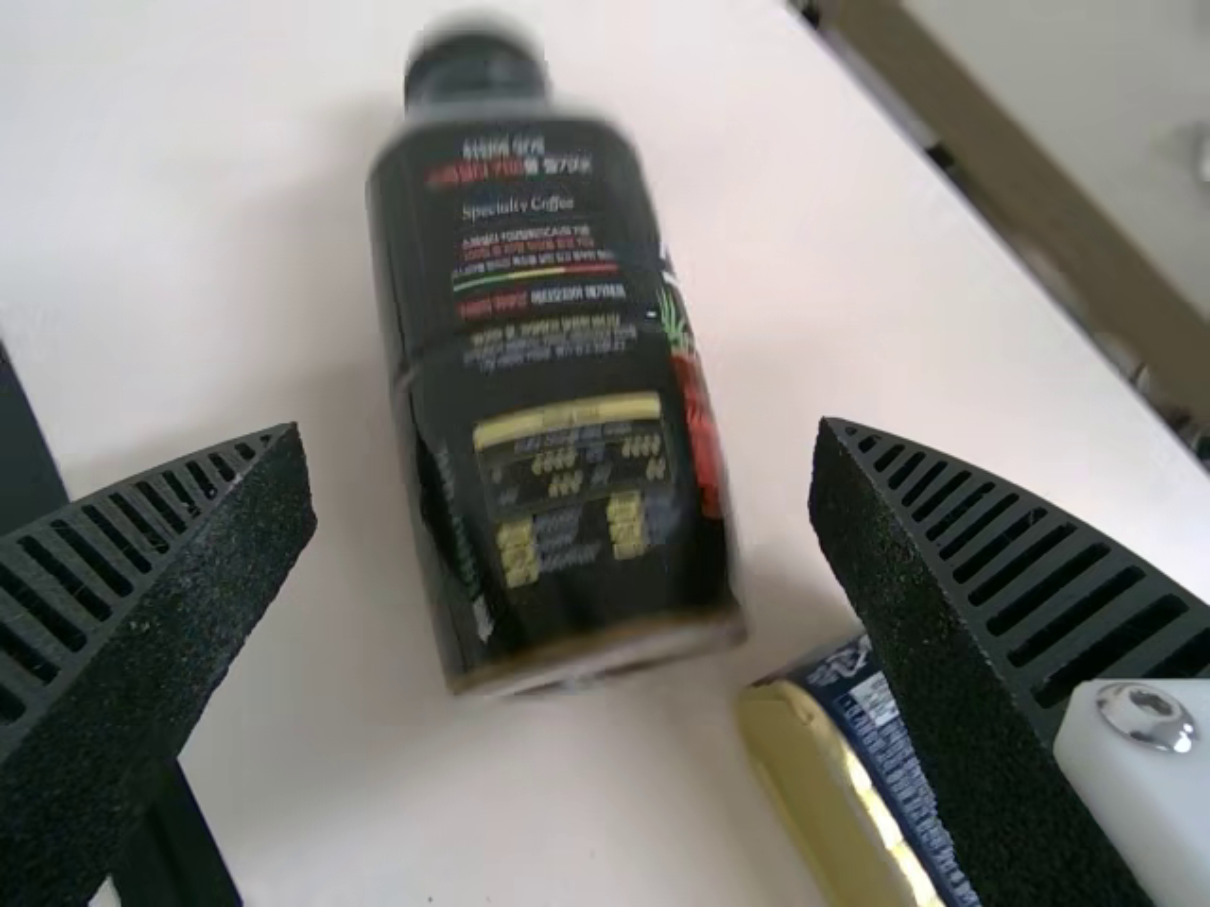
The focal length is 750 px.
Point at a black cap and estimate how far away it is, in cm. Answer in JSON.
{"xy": [467, 61], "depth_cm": 18.4}
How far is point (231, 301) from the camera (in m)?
0.21
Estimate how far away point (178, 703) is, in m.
0.08
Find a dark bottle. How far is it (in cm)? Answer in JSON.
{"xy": [564, 467], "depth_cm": 13.2}
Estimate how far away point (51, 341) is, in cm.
19.5
